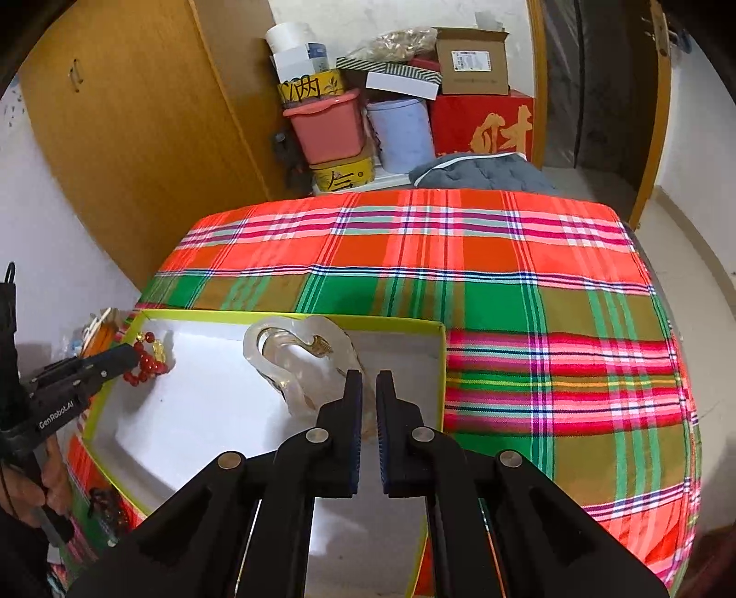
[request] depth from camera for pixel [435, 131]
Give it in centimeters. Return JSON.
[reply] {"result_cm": 78.9}
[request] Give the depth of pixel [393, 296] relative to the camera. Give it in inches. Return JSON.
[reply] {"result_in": 8.0}
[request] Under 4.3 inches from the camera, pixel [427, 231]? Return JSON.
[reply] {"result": false}
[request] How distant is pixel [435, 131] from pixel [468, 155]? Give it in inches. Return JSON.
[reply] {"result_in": 6.3}
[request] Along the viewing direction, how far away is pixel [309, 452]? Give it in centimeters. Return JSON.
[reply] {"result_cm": 6.7}
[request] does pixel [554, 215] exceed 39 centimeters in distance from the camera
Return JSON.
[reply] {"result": false}
